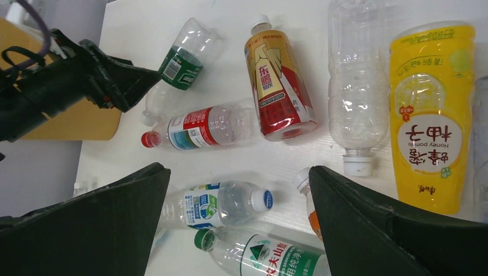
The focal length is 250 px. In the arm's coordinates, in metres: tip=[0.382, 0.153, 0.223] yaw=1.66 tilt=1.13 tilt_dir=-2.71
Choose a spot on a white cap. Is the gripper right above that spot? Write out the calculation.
White cap: at (261, 196)
Where the gripper would land: (335, 171)
Gap right in the image: about -0.085 m
Gap up in the image: about -0.035 m
Image right, in the arm's axes = (cos(yaw), sin(yaw)) = (cos(1.66), sin(1.66)) = (-0.089, 0.996)
Image up, in the arm's axes = (-sin(yaw), cos(yaw)) = (-0.996, -0.089)
Move = gap right * image right + gap up * image up = -0.085 * (-0.089, 0.996) + (-0.035) * (-0.996, -0.089) = (0.042, -0.082) m
Goal = tip + move = (0.382, 0.153) + (0.042, -0.082) = (0.424, 0.071) m
Length of the move = sqrt(0.042^2 + (-0.082)^2) = 0.092 m
Lined up (within 0.02 m)? 0.092 >= 0.02, so no
